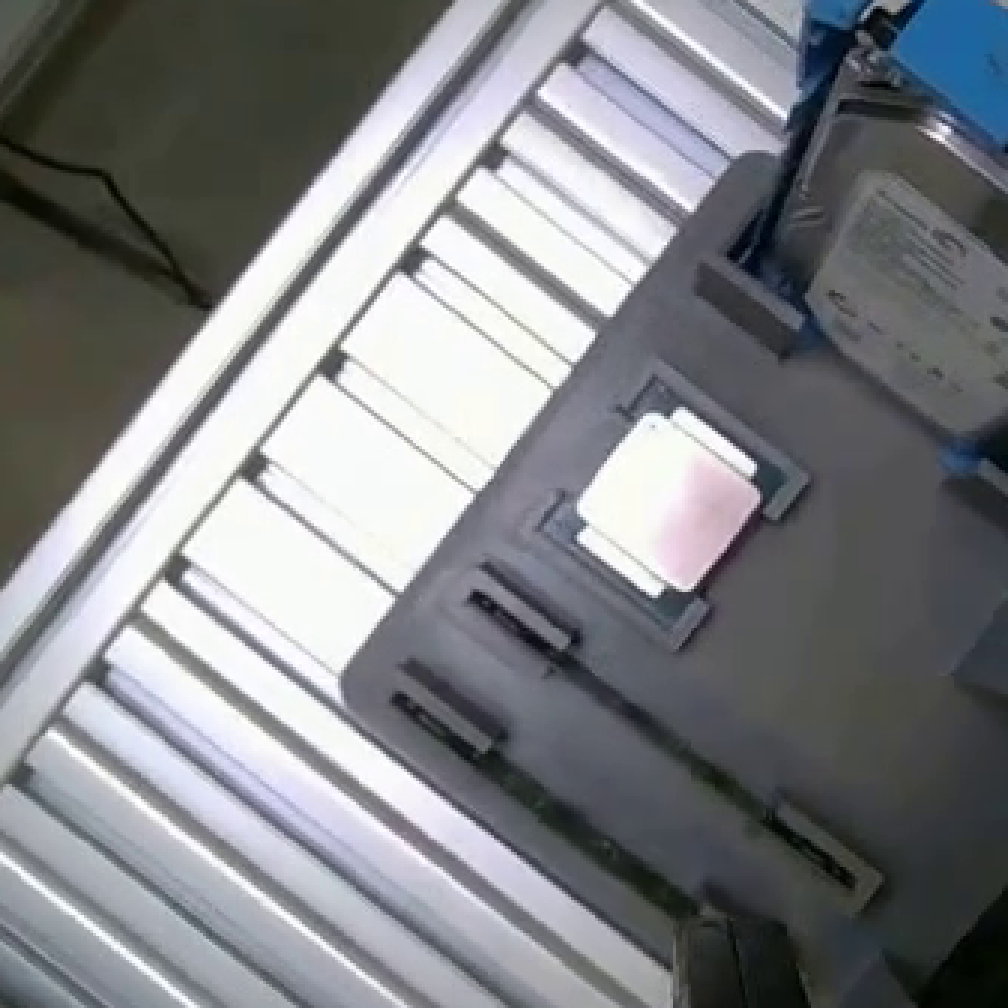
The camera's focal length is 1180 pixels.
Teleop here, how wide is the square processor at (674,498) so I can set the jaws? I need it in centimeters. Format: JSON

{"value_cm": 4.3}

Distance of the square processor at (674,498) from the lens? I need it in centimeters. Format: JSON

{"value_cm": 33.6}

